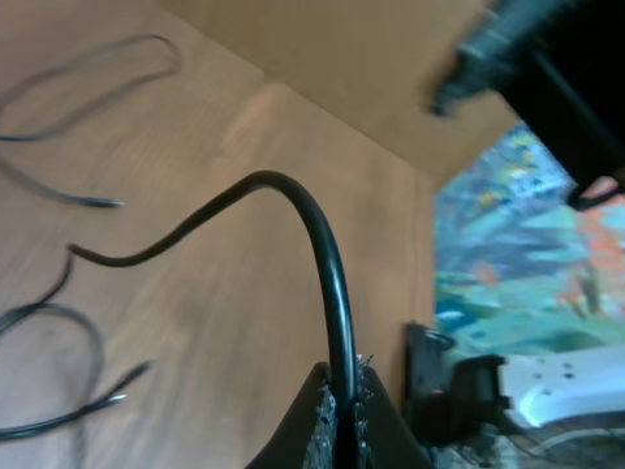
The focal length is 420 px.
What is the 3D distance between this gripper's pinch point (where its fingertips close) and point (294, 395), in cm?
44.1

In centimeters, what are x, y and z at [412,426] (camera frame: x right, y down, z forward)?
(12.9, 24.8, 53.5)

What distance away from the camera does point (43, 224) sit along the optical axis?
0.477m

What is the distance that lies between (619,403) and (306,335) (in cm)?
35.0

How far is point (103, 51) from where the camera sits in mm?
654

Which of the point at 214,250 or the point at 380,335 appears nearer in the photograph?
the point at 214,250

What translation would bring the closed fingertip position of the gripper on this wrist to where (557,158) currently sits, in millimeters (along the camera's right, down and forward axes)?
(83, -62, 54)

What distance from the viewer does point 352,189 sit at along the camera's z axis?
0.770 meters

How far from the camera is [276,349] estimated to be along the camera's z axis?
1.732ft

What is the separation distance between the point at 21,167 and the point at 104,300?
0.183 meters

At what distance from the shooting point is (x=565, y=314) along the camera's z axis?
3.982 feet

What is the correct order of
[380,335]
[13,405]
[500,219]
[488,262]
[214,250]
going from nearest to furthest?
1. [13,405]
2. [214,250]
3. [380,335]
4. [500,219]
5. [488,262]

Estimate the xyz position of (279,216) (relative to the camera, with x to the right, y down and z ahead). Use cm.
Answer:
(-4.9, -2.6, 64.8)

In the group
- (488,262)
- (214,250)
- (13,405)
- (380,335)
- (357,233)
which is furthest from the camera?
(488,262)

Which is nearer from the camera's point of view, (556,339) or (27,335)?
(27,335)

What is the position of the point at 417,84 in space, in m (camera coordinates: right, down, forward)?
(0.200, -0.286, 0.789)

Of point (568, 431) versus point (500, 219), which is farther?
point (500, 219)

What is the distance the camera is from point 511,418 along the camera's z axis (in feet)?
1.353

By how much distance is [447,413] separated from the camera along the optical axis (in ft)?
1.624

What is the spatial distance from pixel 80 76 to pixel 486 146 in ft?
2.377

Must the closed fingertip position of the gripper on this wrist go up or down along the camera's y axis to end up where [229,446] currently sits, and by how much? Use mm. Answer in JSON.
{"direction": "down", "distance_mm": 185}

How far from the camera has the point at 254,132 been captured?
0.725 metres

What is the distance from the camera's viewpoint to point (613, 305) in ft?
3.724

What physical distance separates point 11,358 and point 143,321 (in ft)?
0.378

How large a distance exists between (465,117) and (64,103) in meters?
0.673

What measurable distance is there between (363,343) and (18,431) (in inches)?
15.31

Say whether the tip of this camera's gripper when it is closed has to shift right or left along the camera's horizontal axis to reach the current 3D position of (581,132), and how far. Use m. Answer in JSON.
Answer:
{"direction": "right", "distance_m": 0.086}
